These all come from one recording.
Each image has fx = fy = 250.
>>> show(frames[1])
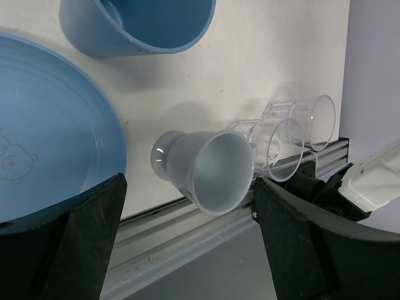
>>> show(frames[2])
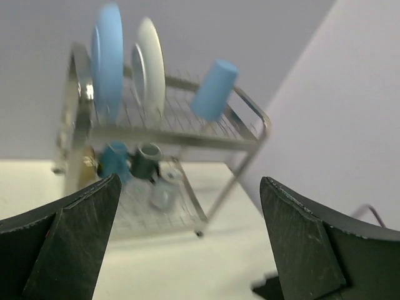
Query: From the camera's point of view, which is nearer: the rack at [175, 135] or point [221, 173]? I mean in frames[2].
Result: rack at [175, 135]
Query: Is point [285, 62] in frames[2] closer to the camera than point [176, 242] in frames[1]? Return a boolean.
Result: False
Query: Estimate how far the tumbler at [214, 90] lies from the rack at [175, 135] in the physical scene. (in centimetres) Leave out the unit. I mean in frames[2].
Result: 18.9
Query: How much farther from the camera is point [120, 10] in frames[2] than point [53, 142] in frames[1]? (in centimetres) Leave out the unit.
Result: 32.8
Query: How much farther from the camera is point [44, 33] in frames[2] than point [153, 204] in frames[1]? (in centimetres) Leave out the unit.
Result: 20.9
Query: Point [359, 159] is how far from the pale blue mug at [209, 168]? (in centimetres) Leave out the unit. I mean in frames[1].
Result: 54.4
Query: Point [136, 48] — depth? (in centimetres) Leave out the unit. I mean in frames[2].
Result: 44.4
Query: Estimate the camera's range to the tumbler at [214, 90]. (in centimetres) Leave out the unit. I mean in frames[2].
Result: 56.4
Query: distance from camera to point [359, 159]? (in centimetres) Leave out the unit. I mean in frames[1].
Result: 64.7
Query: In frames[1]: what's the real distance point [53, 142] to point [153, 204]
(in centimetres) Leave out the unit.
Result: 13.7
